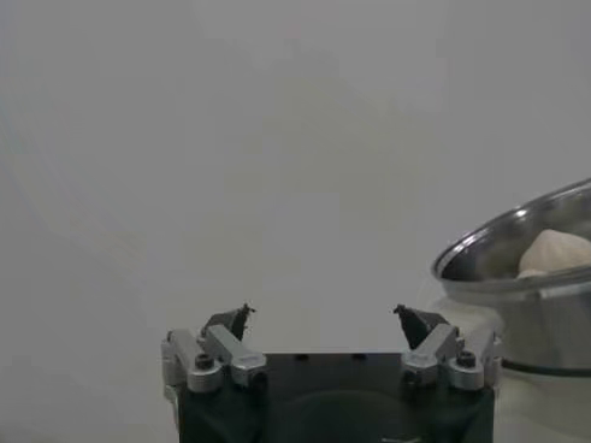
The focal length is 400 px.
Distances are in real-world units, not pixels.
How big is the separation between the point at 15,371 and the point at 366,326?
0.560 meters

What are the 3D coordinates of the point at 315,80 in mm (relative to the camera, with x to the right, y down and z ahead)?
(31, -213, 598)

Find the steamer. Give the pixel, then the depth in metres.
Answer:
(590, 331), 0.241 metres

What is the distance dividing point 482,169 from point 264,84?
363 mm

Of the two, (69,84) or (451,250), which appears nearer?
(451,250)

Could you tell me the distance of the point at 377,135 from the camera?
1.987 ft

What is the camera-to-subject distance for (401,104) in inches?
23.80

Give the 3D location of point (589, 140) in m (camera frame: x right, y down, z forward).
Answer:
(0.475, -0.131, 0.625)

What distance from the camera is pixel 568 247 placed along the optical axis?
0.382 metres

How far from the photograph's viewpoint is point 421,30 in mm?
602

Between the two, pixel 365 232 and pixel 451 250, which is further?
pixel 365 232

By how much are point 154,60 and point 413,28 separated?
1.293 feet

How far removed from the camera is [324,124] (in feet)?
1.975

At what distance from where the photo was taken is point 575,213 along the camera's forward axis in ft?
1.439

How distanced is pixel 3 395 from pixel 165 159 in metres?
0.456

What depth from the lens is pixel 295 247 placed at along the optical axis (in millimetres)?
613

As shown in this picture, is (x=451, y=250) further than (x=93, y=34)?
No

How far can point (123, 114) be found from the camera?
59.6 cm
